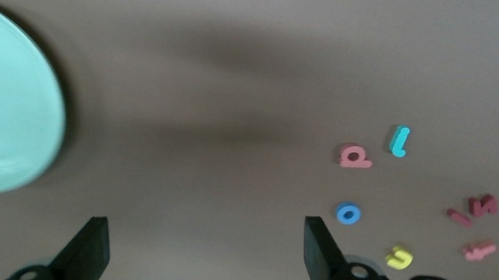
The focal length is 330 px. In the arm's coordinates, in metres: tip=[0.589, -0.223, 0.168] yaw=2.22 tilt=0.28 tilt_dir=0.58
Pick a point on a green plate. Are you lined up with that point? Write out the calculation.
Green plate: pixel (8, 102)
Spot straight below the gripper: (220, 98)
Error right in the picture ≈ -0.211 m
Error up in the picture ≈ 0.000 m
Picture right, in the arm's axes = (cos(yaw), sin(yaw)) = (cos(2.22), sin(2.22)) = (-0.605, 0.797)
Picture up, in the arm's axes = (-sin(yaw), cos(yaw)) = (-0.797, -0.605)
Move = error right × picture right + error up × picture up = -0.211 × (-0.605, 0.797) + 0.000 × (-0.797, -0.605) = (0.128, -0.168) m
Goal = tip + move = (0.589, -0.223) + (0.128, -0.168) = (0.717, -0.391) m
Length of the move = √(0.128² + (-0.168)²) = 0.211 m
Lined up (within 0.02 m)? 0.211 ≥ 0.02, so no
